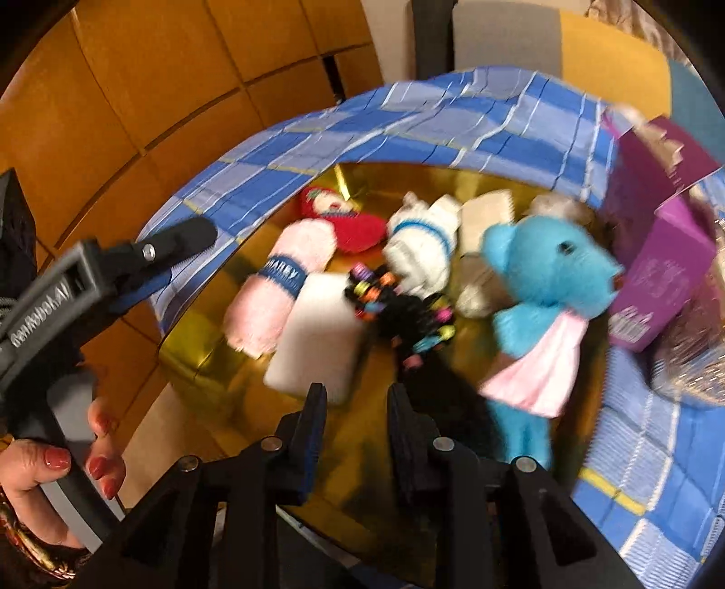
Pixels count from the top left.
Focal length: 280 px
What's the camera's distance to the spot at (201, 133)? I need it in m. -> 0.627 metres
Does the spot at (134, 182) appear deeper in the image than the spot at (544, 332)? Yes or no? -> yes
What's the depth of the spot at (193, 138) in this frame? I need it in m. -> 0.616 metres
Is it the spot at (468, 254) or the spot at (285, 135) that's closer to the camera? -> the spot at (468, 254)
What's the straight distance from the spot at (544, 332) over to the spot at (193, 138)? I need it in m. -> 0.952 metres
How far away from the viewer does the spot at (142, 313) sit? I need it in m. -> 0.743 metres
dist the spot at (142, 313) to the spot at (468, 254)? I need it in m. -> 0.982 metres
